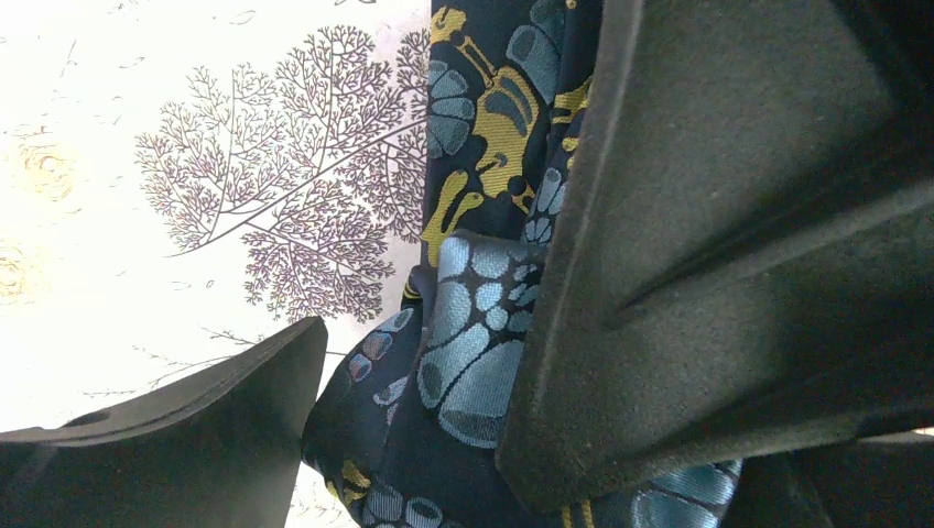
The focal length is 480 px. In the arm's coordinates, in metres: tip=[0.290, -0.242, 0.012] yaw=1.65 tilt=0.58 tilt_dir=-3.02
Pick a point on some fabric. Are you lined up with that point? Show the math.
Fabric: pixel (403, 426)
Spot straight below the gripper: (462, 328)
Gap right in the picture ≈ -0.008 m
Gap up in the picture ≈ 0.009 m (measured parallel to the ground, though from here the point appears below the landing spot)
Picture right, in the arm's axes = (cos(yaw), sin(yaw)) = (cos(1.65), sin(1.65)) = (-0.079, 0.997)
Picture up, in the arm's axes = (-sin(yaw), cos(yaw)) = (-0.997, -0.079)
Move = gap right × picture right + gap up × picture up = -0.008 × (-0.079, 0.997) + 0.009 × (-0.997, -0.079) = (-0.008, -0.009) m
New position = tip + move = (0.290, -0.242) + (-0.008, -0.009) = (0.282, -0.251) m
Length of the move = √((-0.008)² + (-0.009)²) = 0.012 m
Lined up (within 0.02 m)? 0.012 < 0.02, so yes
